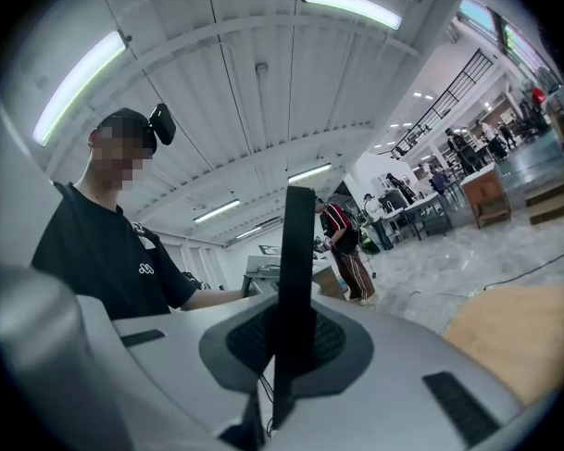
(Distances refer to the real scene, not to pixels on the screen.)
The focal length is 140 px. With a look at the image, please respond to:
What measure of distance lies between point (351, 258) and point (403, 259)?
4.452 ft

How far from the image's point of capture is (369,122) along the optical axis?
232.8 centimetres

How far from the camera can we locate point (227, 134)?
163.3 cm

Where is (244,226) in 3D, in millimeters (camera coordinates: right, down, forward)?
(-1232, 32, 4579)

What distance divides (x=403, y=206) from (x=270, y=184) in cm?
348.3

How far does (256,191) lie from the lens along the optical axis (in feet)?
11.158

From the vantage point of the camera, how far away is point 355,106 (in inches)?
71.02

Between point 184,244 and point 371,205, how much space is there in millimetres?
5042

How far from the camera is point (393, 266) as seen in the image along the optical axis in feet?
6.410

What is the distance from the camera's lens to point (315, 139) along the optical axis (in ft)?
7.395

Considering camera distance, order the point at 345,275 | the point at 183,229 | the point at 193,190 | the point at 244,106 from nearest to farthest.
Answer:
the point at 244,106
the point at 345,275
the point at 193,190
the point at 183,229

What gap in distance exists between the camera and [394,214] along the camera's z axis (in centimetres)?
266.6

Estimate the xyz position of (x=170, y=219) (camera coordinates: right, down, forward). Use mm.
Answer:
(-2521, -145, 2729)

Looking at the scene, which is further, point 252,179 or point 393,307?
point 252,179

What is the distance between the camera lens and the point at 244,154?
6.925ft

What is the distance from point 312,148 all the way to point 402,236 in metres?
2.961

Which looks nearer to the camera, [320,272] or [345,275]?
[320,272]

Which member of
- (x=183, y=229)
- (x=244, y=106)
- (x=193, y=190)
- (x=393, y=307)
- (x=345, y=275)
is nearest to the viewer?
(x=393, y=307)

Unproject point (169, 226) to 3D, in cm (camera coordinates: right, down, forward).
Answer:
(-278.2, 2.3, 294.7)

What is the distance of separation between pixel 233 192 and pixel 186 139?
1634 millimetres

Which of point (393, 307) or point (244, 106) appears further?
point (244, 106)

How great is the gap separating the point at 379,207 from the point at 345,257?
216.9cm

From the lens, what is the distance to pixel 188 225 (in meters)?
3.367
